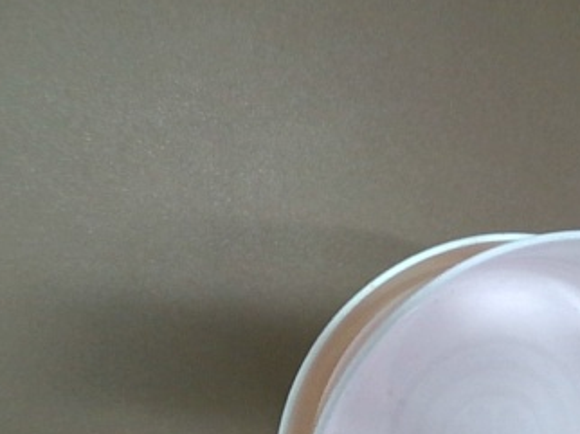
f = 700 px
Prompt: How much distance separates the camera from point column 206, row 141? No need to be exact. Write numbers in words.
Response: twenty-one centimetres

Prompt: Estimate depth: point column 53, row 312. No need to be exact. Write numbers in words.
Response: twenty-one centimetres

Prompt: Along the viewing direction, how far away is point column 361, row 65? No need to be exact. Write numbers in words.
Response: twenty-two centimetres

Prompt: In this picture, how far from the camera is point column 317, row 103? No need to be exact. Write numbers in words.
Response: twenty-one centimetres

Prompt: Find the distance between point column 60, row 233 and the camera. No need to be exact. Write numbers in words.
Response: twenty-one centimetres

